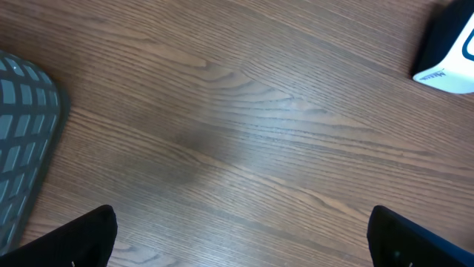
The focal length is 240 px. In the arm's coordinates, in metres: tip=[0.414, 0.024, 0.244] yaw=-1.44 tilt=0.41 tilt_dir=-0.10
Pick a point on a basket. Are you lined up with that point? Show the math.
Basket: at (21, 133)
Spot straight below the gripper: (219, 148)
Error right in the picture: about -0.195 m
Error up in the picture: about 0.025 m
Picture right, in the arm's axes = (cos(yaw), sin(yaw)) = (cos(-1.44), sin(-1.44)) = (0.130, -0.991)
Picture up, in the arm's axes = (-sin(yaw), cos(yaw)) = (0.991, 0.130)
Move = error right * picture right + error up * picture up = -0.195 * (0.130, -0.991) + 0.025 * (0.991, 0.130) = (-0.001, 0.196) m
New position = tip + move = (0.414, 0.024) + (-0.001, 0.196) = (0.413, 0.220) m
Distance to move = sqrt((-0.001)^2 + 0.196^2) = 0.196 m
Lined up (within 0.02 m)? 0.196 >= 0.02, so no
